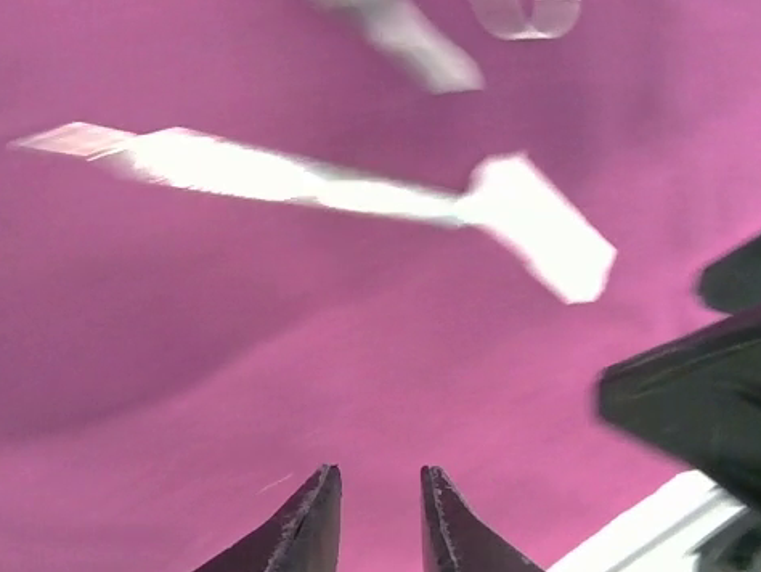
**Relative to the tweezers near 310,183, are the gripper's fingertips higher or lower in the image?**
Lower

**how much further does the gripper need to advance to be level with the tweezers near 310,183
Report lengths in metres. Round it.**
0.07 m

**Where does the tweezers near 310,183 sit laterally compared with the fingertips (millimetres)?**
Left 21 mm

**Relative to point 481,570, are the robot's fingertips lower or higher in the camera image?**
Higher

